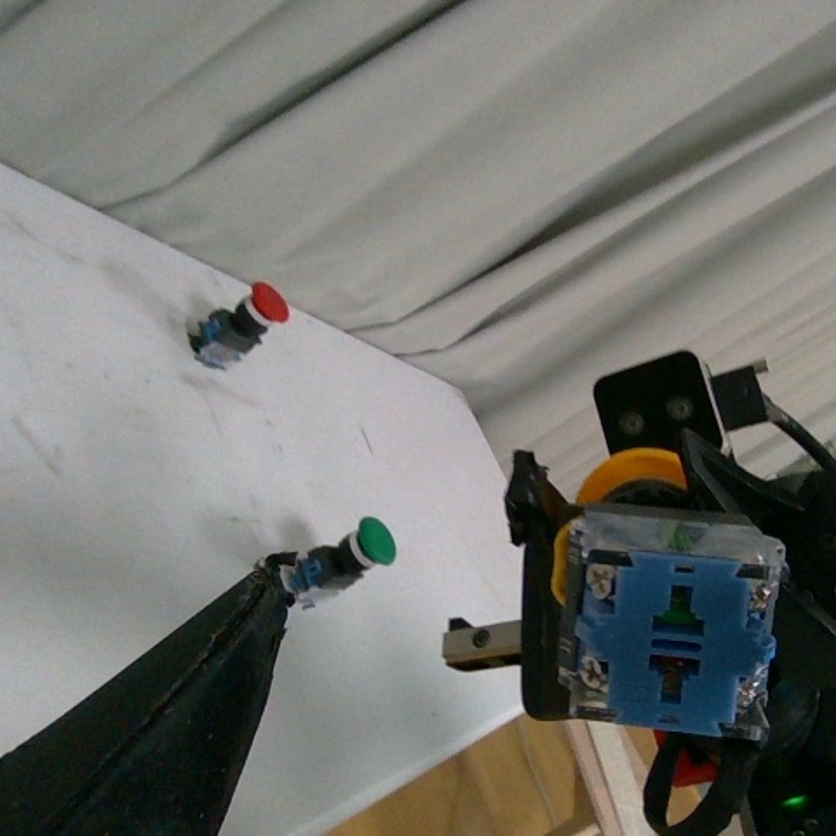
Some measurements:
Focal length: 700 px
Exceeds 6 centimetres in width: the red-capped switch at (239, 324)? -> no
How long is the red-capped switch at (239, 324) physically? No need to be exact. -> ~8 centimetres
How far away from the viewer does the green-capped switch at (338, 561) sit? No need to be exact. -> ~49 centimetres
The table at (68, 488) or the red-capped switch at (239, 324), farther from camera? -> the red-capped switch
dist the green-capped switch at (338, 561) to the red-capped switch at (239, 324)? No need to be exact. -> ~21 centimetres
